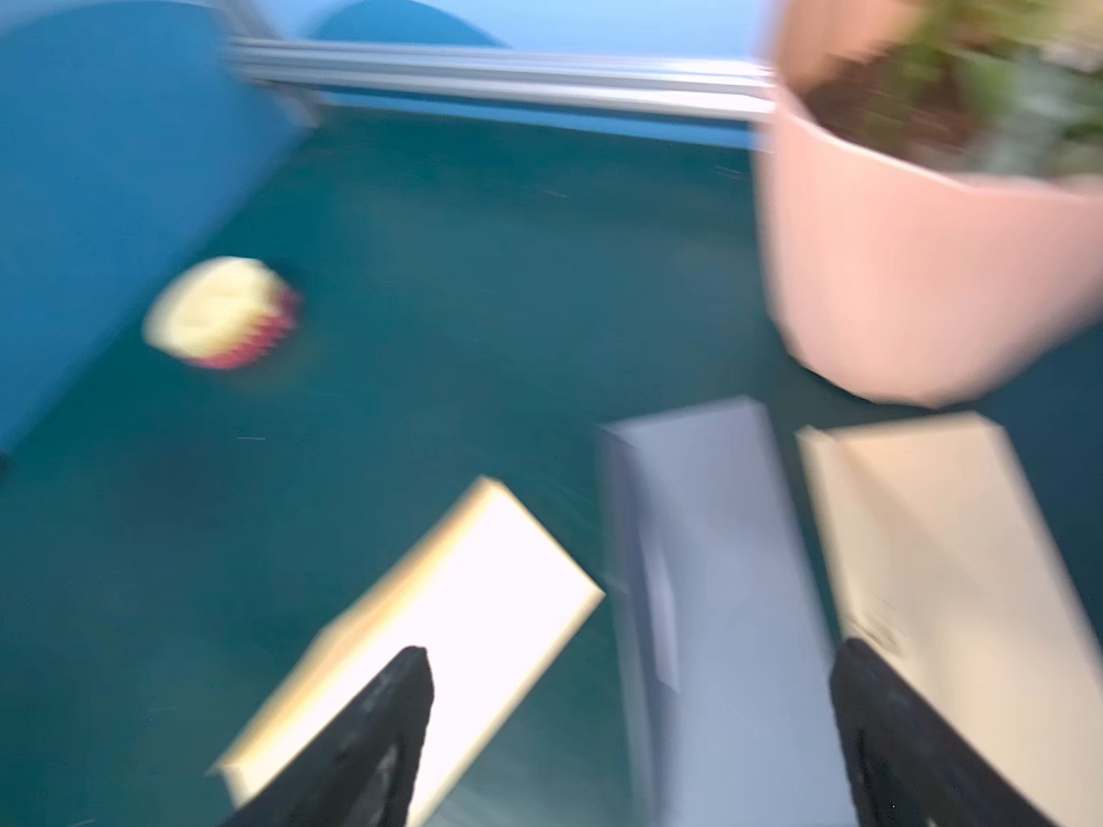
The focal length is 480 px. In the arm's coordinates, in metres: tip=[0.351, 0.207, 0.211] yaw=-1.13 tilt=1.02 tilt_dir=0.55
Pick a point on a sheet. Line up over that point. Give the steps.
Sheet: pixel (450, 630)
Spot straight below the gripper: (677, 701)
Error right in the picture: about -0.141 m
Error up in the picture: about 0.034 m
Picture right, in the arm's axes = (cos(yaw), sin(yaw)) = (cos(-1.13), sin(-1.13)) = (0.427, -0.904)
Picture up, in the arm's axes = (-sin(yaw), cos(yaw)) = (0.904, 0.427)
Move = error right * picture right + error up * picture up = -0.141 * (0.427, -0.904) + 0.034 * (0.904, 0.427) = (-0.029, 0.142) m
Target = tip + move = (0.351, 0.207) + (-0.029, 0.142) = (0.322, 0.349) m
Length of the move = sqrt((-0.029)^2 + 0.142^2) = 0.145 m
Lined up before the move (within 0.02 m)? 0.145 >= 0.02, so no
